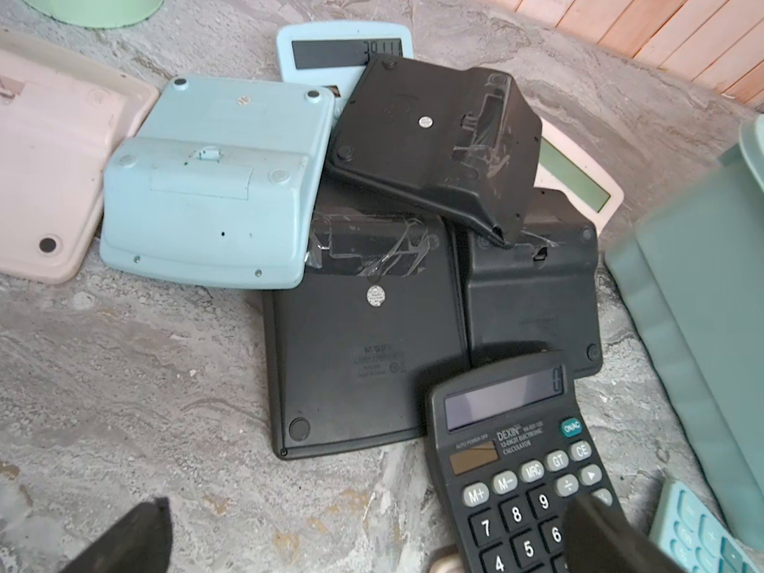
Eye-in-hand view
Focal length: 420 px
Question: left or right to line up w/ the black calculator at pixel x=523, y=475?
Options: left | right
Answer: right

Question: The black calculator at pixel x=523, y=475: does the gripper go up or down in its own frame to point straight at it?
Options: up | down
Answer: down

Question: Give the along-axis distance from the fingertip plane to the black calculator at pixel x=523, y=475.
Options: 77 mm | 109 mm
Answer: 109 mm

